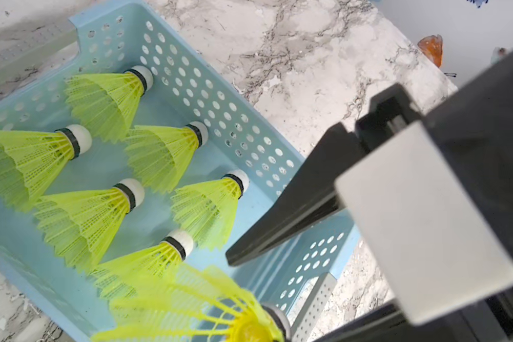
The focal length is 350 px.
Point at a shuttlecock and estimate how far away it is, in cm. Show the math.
Position in the image: (21, 159)
Opposite edges: (31, 132), (36, 199)
Span in pixels = √((36 − 31)² + (199 − 132)²) = 67 px
Physical span ≈ 4.9 cm
Depth = focal length × physical span ÷ span in pixels = 350 × 4.9 ÷ 67 = 25.6 cm
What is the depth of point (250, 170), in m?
0.380
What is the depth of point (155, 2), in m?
0.427
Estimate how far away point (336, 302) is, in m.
0.373
